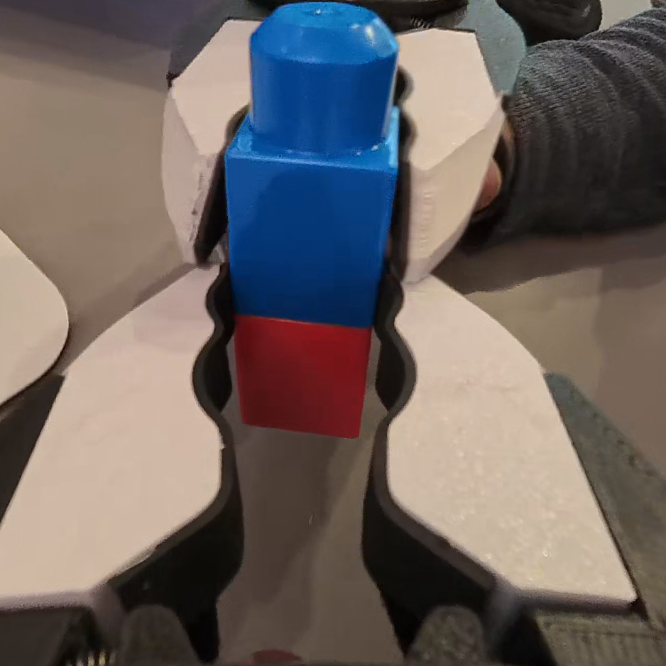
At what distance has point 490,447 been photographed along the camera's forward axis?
0.267ft

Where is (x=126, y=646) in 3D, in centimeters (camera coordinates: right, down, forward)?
(-2.1, 3.1, 5.7)

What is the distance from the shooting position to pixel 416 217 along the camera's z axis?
4.50 inches

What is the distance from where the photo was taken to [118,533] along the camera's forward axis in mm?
67

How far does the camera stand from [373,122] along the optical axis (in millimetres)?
101

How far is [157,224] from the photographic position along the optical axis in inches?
10.00

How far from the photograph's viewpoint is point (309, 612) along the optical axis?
0.199 meters

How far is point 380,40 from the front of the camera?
96 millimetres

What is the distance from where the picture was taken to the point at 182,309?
10.6 cm

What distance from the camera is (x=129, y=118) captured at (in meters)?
0.279
